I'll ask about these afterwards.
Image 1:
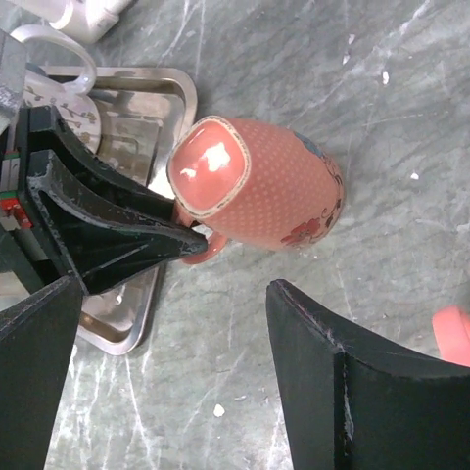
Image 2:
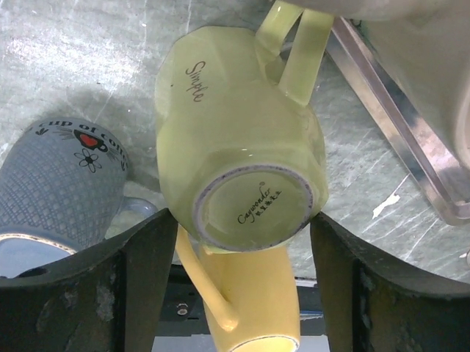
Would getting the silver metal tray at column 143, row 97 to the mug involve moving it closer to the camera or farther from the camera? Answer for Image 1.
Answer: closer
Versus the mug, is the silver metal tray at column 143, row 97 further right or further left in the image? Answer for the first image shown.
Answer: left
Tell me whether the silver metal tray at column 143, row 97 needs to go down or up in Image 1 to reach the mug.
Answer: down
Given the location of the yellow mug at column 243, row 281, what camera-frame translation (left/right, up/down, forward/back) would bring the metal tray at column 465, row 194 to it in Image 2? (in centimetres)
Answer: left 22.0 / down 6.0 / back 8.5
